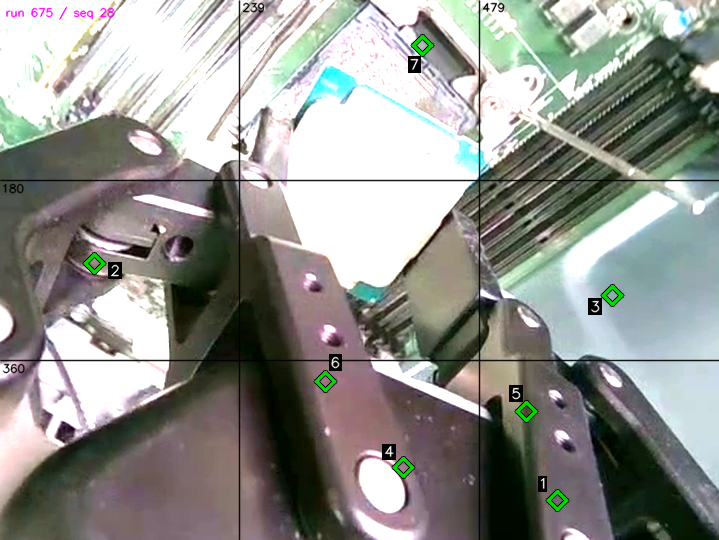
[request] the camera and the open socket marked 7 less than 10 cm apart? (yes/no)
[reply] No.
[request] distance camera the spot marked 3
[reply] 20.9 cm.
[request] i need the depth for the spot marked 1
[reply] 7.9 cm.
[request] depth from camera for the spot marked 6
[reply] 7.3 cm.
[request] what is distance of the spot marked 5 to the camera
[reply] 9.3 cm.
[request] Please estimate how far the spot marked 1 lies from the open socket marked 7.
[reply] 14.2 cm.
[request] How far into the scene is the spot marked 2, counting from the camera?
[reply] 10.0 cm.
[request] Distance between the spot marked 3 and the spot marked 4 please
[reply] 16.1 cm.
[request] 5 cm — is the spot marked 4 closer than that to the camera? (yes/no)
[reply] No.
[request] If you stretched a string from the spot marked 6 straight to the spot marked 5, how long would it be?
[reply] 3.6 cm.
